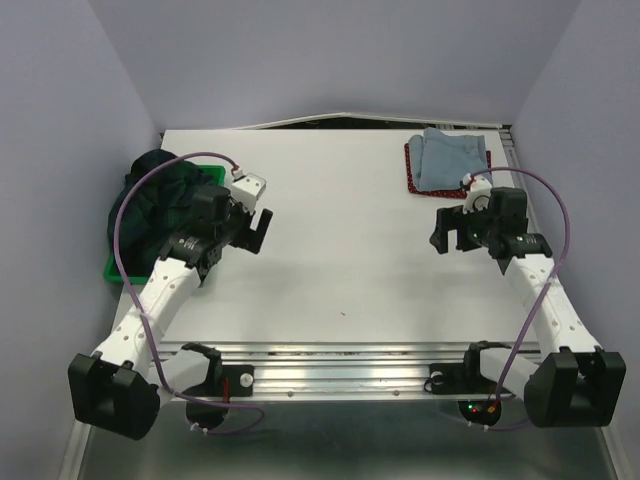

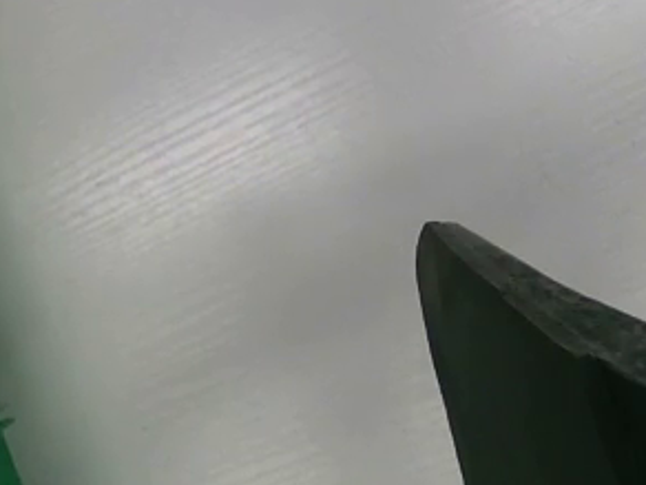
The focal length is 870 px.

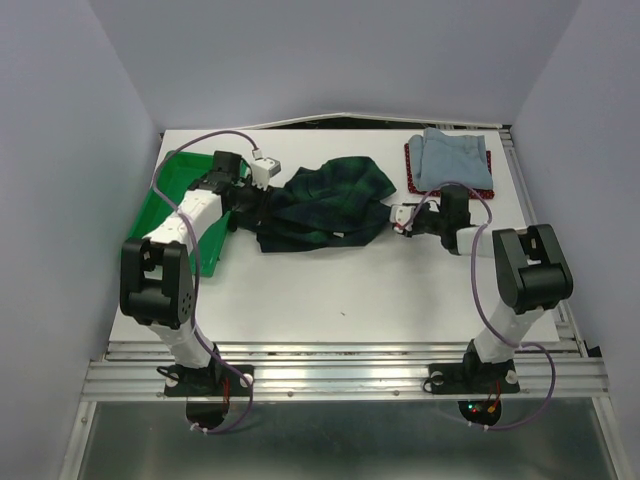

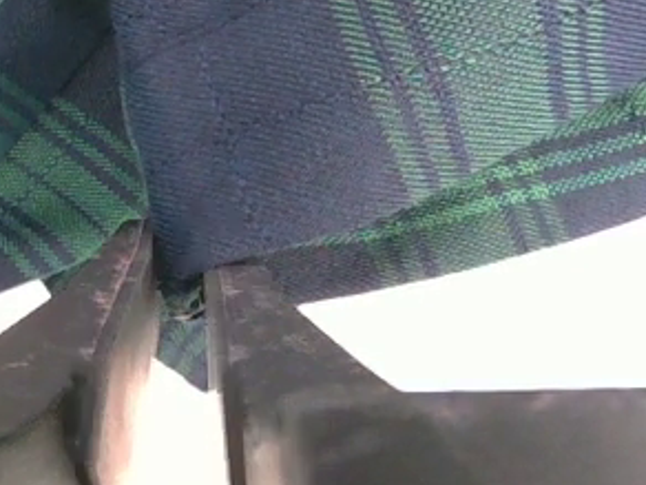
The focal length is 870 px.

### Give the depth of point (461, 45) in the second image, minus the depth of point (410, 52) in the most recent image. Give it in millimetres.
169 millimeters

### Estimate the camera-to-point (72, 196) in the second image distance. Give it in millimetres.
About 312 millimeters

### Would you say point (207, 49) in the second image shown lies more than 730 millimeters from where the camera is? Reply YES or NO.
NO

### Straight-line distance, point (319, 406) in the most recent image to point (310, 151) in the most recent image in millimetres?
About 103 millimeters

